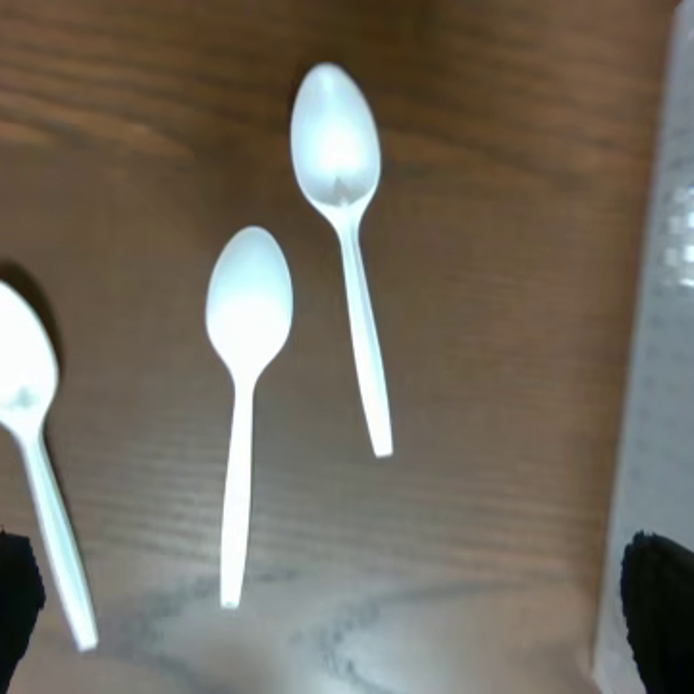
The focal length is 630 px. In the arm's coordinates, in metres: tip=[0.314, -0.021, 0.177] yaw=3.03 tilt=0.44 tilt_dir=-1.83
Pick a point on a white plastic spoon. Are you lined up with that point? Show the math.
White plastic spoon: at (2, 347)
Where the gripper would land: (291, 415)
Error right in the picture ≈ -0.123 m
Error up in the picture ≈ 0.028 m
Picture right, in the arm's axes = (cos(yaw), sin(yaw)) = (cos(3.03), sin(3.03)) = (-0.994, 0.111)
Picture up, in the arm's axes = (-sin(yaw), cos(yaw)) = (-0.111, -0.994)
Move = error right × picture right + error up × picture up = -0.123 × (-0.994, 0.111) + 0.028 × (-0.111, -0.994) = (0.119, -0.041) m
Target = tip + move = (0.314, -0.021) + (0.119, -0.041) = (0.433, -0.062) m
Length of the move = √(0.119² + (-0.041)²) = 0.126 m
Lined up (within 0.02 m)? 0.126 ≥ 0.02, so no
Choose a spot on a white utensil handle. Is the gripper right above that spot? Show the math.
White utensil handle: at (45, 494)
Where the gripper would land: (291, 415)
Error right in the picture ≈ -0.109 m
Error up in the picture ≈ -0.036 m
Picture right, in the arm's axes = (cos(yaw), sin(yaw)) = (cos(3.03), sin(3.03)) = (-0.994, 0.111)
Picture up, in the arm's axes = (-sin(yaw), cos(yaw)) = (-0.111, -0.994)
Move = error right × picture right + error up × picture up = -0.109 × (-0.994, 0.111) + (-0.036) × (-0.111, -0.994) = (0.112, 0.024) m
Target = tip + move = (0.314, -0.021) + (0.112, 0.024) = (0.426, 0.003) m
Length of the move = √(0.112² + 0.024²) = 0.115 m
Lined up (within 0.02 m)? 0.115 ≥ 0.02, so no
